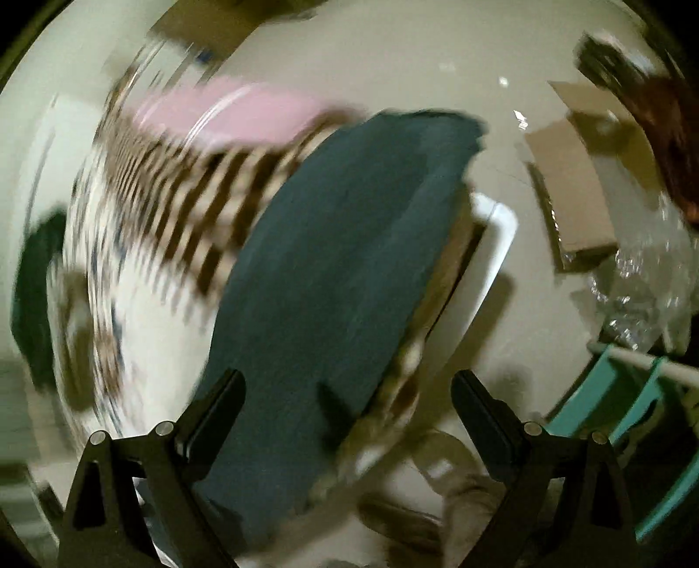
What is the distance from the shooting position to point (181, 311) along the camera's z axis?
0.733 ft

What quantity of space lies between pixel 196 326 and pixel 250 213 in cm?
11.5

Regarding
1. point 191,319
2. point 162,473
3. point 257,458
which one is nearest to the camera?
point 162,473

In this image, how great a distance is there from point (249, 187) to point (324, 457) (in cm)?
19.6

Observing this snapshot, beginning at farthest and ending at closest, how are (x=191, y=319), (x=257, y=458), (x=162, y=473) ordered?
1. (x=191, y=319)
2. (x=257, y=458)
3. (x=162, y=473)

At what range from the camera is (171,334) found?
23.0 cm

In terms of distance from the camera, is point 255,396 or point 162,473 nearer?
point 162,473

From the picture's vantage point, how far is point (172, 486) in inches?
1.52

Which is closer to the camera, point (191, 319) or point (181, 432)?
point (181, 432)

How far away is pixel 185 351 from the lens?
22.3 cm

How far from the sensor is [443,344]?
16.4 cm

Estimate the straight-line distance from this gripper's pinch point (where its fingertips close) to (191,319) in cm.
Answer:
17.6

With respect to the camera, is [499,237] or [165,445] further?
[499,237]

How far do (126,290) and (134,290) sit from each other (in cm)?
3.1

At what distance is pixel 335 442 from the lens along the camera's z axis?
12.7 centimetres

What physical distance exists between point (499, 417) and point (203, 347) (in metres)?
0.233

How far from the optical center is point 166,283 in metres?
0.230

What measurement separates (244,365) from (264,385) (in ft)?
0.057

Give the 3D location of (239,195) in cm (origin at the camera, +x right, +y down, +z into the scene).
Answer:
(-9.1, -7.8, 19.2)

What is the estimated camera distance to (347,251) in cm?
13.9

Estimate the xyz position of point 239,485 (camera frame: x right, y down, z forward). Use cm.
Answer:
(-7.3, 12.4, 13.0)

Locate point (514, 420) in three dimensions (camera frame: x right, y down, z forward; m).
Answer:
(0.051, 0.040, 0.067)

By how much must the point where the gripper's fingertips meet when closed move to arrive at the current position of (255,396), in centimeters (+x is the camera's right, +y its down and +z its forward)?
(-5.6, 2.2, 0.9)

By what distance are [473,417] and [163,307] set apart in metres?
0.288

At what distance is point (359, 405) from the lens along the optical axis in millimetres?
127

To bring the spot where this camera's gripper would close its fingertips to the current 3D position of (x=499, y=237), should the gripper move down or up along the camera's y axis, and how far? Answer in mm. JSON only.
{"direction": "up", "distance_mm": 73}

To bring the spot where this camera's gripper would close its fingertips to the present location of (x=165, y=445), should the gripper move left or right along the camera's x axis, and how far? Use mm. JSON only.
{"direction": "left", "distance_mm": 53}
